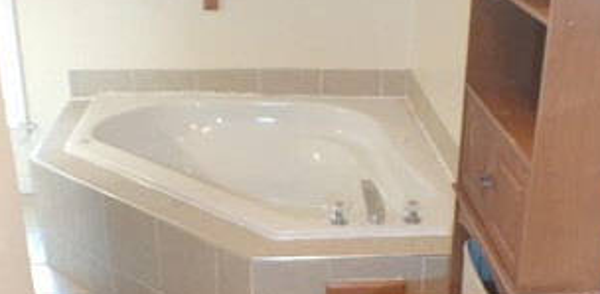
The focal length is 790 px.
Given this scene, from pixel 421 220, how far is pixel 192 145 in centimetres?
135

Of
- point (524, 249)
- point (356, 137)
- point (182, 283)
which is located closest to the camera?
point (524, 249)

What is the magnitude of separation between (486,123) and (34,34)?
8.59ft

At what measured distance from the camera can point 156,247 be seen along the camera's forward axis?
8.51 ft

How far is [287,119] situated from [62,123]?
0.93 metres

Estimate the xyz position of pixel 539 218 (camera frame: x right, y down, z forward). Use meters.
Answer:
(0.38, 0.11, 1.24)

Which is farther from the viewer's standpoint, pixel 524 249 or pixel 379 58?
pixel 379 58

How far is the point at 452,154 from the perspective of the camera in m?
2.79

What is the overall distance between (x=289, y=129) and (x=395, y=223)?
1.14 metres

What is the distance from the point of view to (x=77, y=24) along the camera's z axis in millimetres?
3572

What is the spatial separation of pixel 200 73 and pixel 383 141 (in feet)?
3.07

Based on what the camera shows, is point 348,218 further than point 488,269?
Yes

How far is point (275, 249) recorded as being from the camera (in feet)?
7.70

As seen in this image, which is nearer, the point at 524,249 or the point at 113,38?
the point at 524,249

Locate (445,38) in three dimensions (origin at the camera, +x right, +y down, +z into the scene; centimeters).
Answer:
(53, -40, 288)

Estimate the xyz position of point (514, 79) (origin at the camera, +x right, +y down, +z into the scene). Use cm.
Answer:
(44, -14, 160)

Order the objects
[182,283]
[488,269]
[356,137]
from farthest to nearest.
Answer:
[356,137] → [182,283] → [488,269]

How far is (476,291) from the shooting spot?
5.47 feet

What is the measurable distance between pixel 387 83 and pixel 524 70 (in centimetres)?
204

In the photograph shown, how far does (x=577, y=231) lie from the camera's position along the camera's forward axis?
1260 mm

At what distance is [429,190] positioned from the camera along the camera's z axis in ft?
8.99

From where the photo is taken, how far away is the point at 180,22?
3565 millimetres

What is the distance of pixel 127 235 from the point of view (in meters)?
2.71
